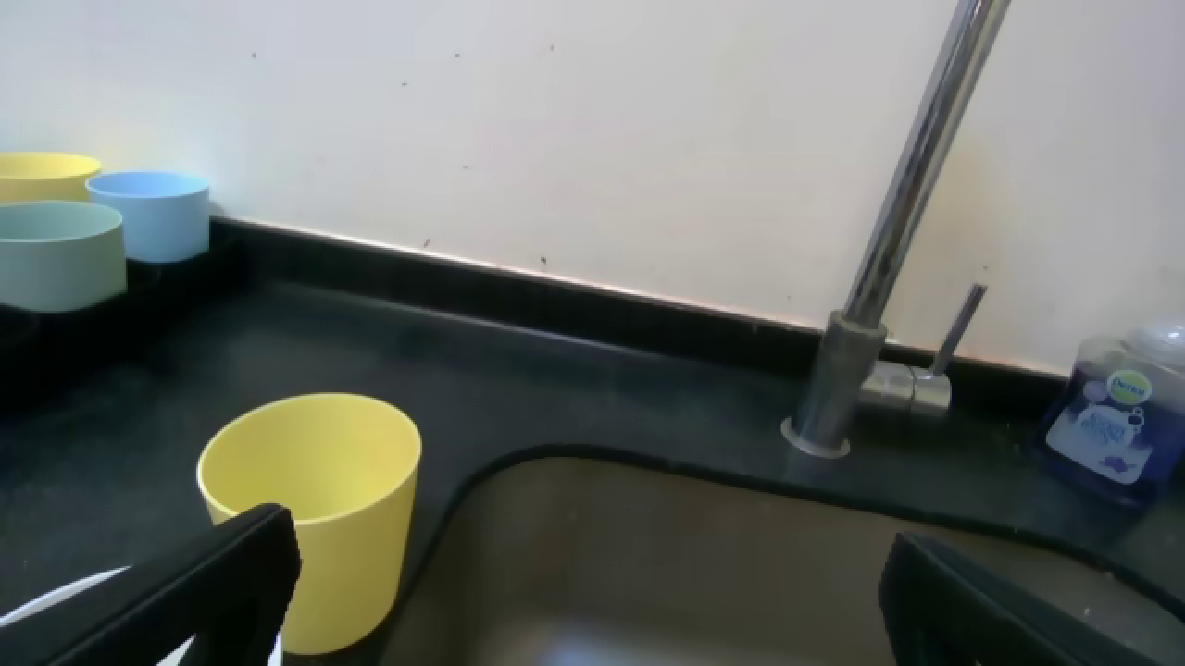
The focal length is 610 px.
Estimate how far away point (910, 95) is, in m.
0.423
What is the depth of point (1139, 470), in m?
0.405
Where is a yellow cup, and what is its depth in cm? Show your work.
Location: (315, 454)
Endpoints: (275, 401), (389, 609)
Span in pixels = sqrt((389 - 275)^2 + (609 - 401)^2) = 237 px
Physical span: about 9.7 cm
Distance = focal length * physical span / span in pixels = 610 * 9.7 / 237 = 25.0 cm
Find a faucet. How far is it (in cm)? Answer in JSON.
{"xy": [854, 380], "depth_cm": 39.3}
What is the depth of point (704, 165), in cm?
45.7
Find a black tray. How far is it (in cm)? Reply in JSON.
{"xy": [56, 345], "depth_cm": 34.8}
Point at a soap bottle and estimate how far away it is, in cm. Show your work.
Location: (1108, 443)
Endpoints: (1089, 490), (1164, 325)
Span in pixels = sqrt((1164 - 1089)^2 + (490 - 325)^2) = 181 px
Physical span: about 12.4 cm
Distance = focal length * physical span / span in pixels = 610 * 12.4 / 181 = 41.8 cm
